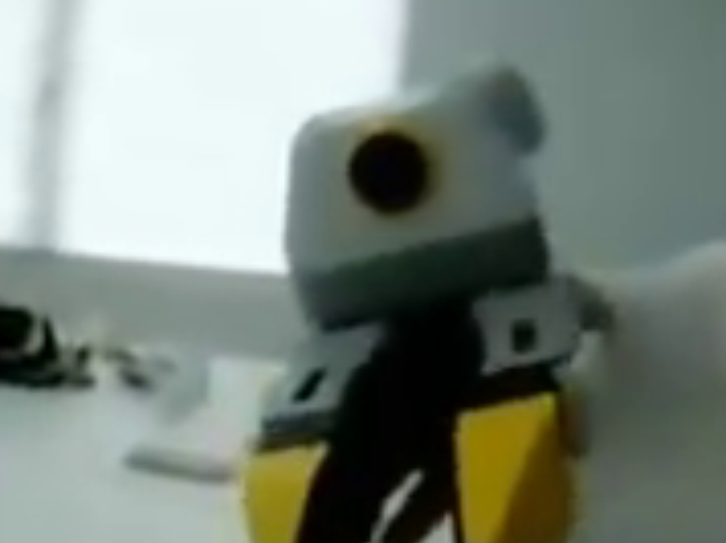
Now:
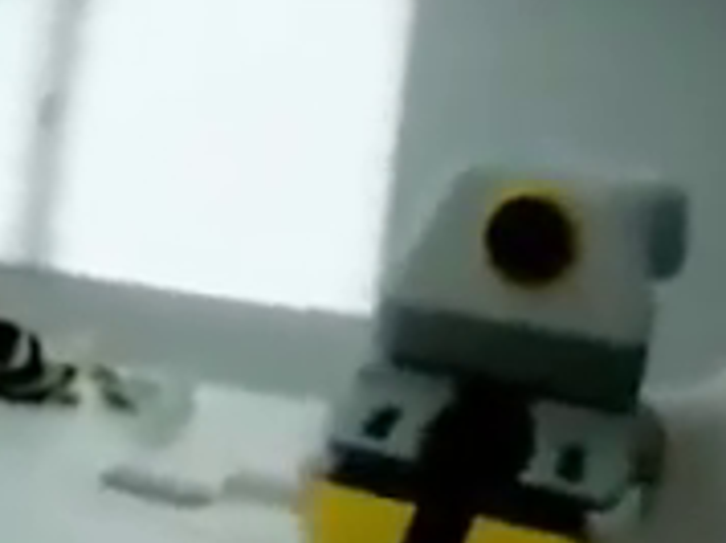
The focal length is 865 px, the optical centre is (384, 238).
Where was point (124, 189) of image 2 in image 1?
[132, 167]
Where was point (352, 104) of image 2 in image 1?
[353, 71]
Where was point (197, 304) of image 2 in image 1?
[208, 278]
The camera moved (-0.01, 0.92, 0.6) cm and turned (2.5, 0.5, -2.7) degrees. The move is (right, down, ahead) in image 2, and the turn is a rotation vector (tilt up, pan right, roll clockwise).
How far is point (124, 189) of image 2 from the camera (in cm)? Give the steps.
Same point in image 1: (132, 167)
Lens distortion: too large to triangulate
Depth: about 253.7 cm
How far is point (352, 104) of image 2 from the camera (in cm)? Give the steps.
Same point in image 1: (353, 71)
Lens distortion: small
Without the rotation = (353, 71) rotated by (-2.5, -0.5, 2.7) degrees = (353, 108)
Shift in y = 108 - 104 = 4 px, too small to triangulate
Depth: about 248.1 cm
